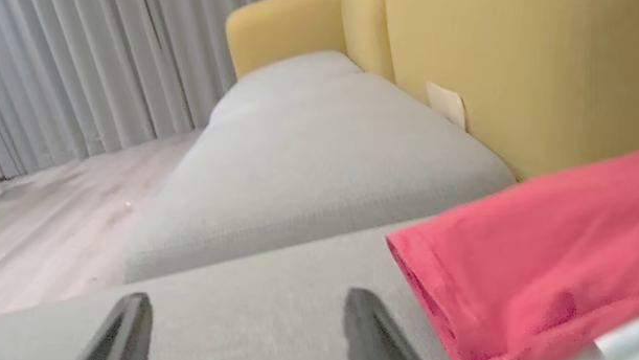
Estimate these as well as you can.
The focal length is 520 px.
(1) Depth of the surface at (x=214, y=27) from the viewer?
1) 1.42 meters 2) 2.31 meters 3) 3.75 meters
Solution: 3
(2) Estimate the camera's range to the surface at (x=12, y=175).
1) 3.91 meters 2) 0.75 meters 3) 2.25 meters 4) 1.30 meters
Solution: 1
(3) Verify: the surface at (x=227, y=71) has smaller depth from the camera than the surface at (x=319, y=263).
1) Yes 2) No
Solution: 2
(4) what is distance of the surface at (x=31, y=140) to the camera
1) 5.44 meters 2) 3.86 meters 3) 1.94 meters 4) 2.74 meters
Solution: 2
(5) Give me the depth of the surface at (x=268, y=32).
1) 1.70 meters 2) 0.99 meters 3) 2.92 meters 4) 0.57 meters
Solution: 3
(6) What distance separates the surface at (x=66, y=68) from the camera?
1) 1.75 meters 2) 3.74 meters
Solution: 2
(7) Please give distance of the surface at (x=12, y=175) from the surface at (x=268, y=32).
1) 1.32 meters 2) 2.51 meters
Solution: 2
